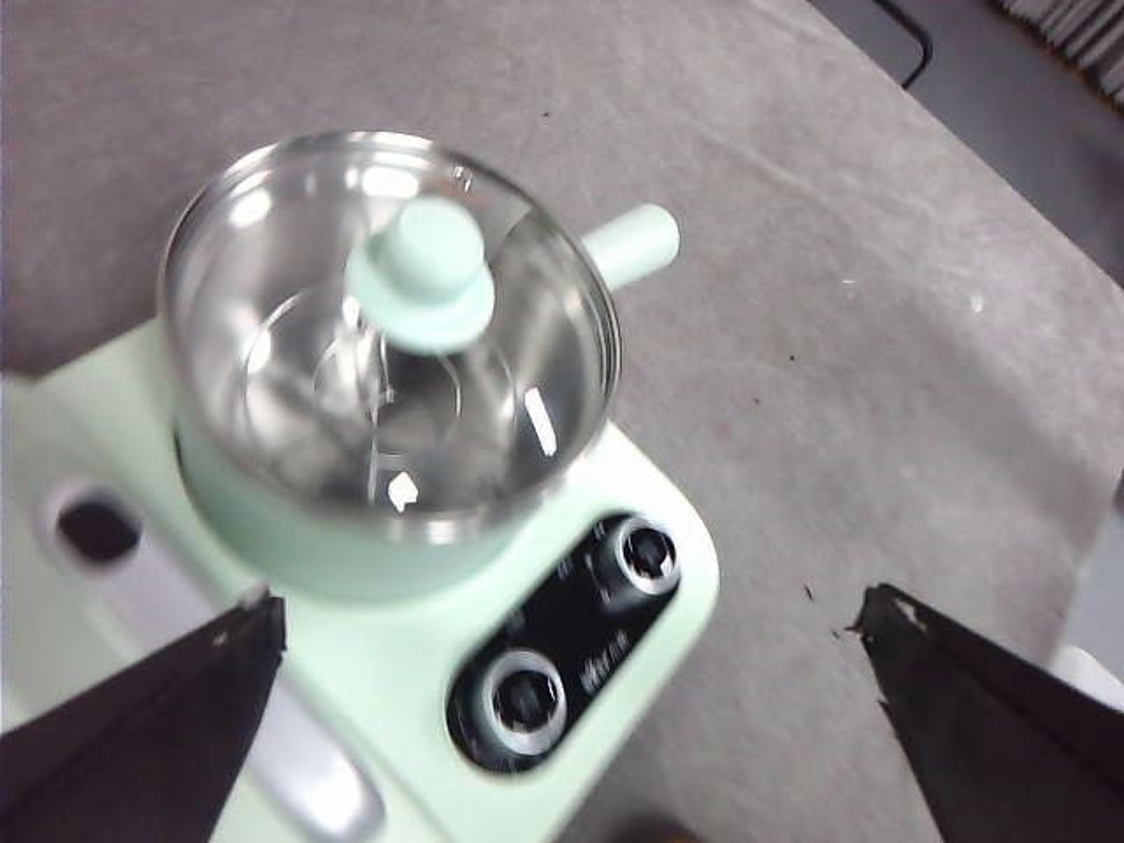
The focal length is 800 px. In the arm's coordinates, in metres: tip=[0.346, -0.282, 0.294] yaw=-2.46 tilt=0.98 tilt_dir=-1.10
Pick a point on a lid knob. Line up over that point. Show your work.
Lid knob: at (424, 273)
Spot straight below the gripper: (419, 797)
Gap right in the picture ≈ -0.028 m
Gap up in the picture ≈ 0.131 m
Picture right, in the arm's axes = (cos(yaw), sin(yaw)) = (cos(-2.46), sin(-2.46)) = (-0.777, -0.630)
Picture up, in the arm's axes = (-sin(yaw), cos(yaw)) = (0.630, -0.777)
Move = gap right * picture right + gap up * picture up = -0.028 * (-0.777, -0.630) + 0.131 * (0.630, -0.777) = (0.104, -0.084) m
New position = tip + move = (0.346, -0.282) + (0.104, -0.084) = (0.450, -0.366) m
Distance to move = sqrt(0.104^2 + (-0.084)^2) = 0.134 m
Lined up before moving (within 0.02 m)? 0.134 >= 0.02, so no
